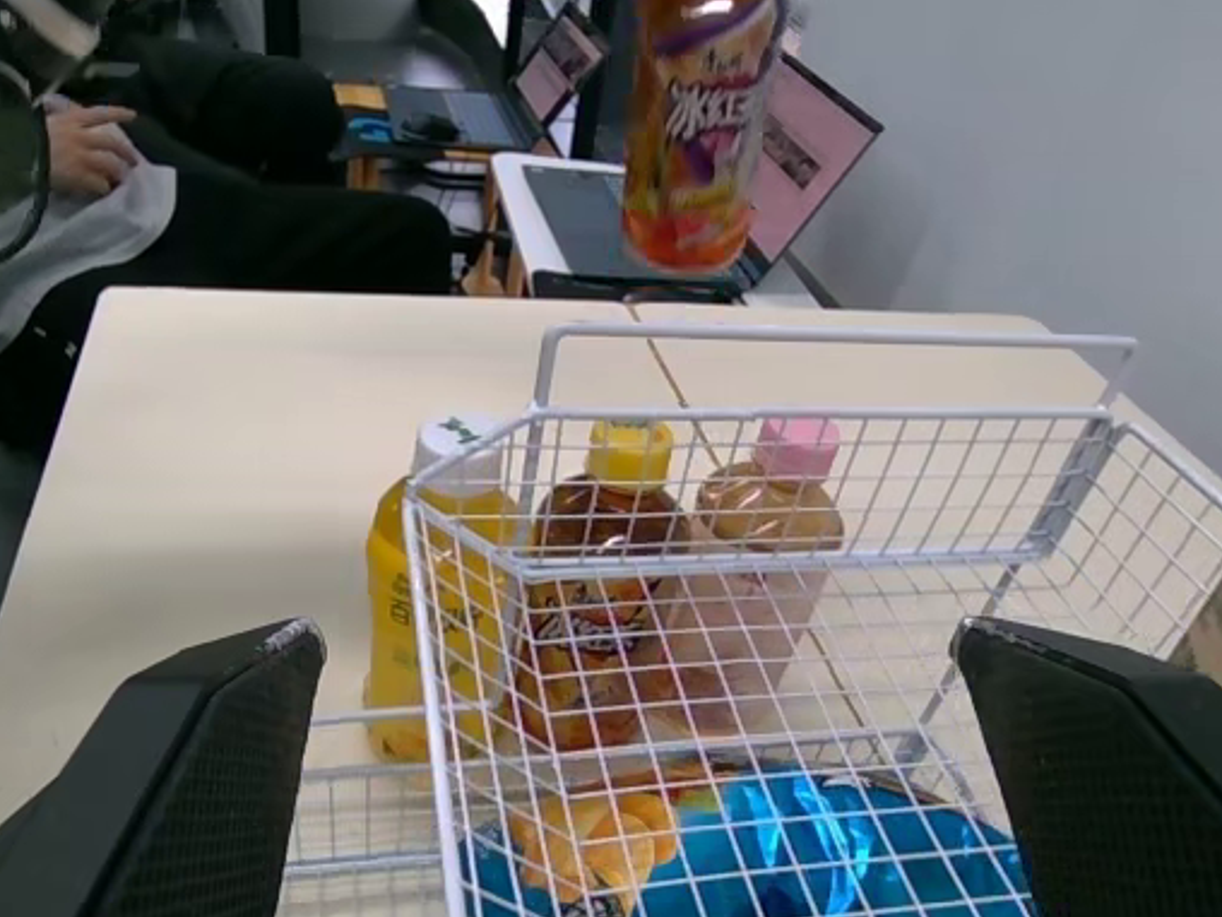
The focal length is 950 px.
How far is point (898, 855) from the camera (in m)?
0.275
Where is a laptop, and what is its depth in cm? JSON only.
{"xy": [819, 133], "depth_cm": 108.9}
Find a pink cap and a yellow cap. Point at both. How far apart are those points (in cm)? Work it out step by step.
Pink cap: pixel (797, 448), depth ~ 34.6 cm
Yellow cap: pixel (631, 448), depth ~ 33.0 cm
Gap across the image ~ 6.2 cm
Depth gap = 34.6 - 33.0 = 1.6 cm
Total distance = sqrt(gap across the image**2 + depth gap**2) = sqrt(6.2**2 + 1.6**2) = 6.4 cm
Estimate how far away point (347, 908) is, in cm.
34.0
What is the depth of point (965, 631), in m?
0.102
